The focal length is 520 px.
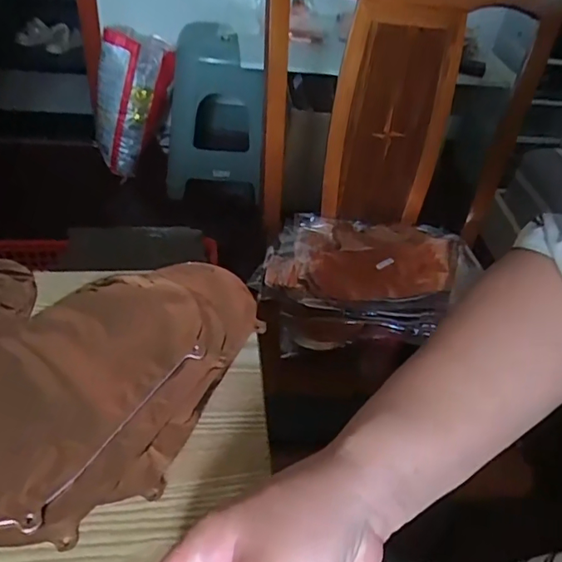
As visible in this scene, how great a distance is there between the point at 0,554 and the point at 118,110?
6.391 feet

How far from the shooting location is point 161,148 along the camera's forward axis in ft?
6.920

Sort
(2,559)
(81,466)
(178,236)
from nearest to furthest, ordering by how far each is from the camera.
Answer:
(2,559) < (81,466) < (178,236)

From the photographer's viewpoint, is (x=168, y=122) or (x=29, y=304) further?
(x=168, y=122)

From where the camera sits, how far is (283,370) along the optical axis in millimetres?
785

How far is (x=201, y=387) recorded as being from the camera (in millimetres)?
381

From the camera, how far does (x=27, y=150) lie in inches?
78.05

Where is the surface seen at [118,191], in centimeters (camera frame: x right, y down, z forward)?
(-64.3, -35.4, 207.1)

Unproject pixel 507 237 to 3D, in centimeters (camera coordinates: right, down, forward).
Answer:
(63.3, -12.2, 146.1)

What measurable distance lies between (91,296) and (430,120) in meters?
0.716

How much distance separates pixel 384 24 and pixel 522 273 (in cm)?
69.2

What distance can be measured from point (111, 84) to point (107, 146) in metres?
0.230

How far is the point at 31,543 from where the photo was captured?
29.4 cm

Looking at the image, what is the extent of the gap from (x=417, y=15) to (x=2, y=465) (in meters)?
0.806

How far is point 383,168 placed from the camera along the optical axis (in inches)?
37.37

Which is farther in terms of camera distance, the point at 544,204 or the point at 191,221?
the point at 191,221

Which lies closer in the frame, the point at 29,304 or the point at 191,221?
the point at 29,304

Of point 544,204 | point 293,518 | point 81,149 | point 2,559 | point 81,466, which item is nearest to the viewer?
point 293,518

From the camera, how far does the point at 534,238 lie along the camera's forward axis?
310mm

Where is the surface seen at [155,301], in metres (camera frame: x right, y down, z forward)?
(-0.105, 0.017, 0.438)

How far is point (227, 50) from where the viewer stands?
174.3 cm

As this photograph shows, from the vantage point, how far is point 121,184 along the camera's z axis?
6.725ft

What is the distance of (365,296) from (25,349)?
52.4 cm
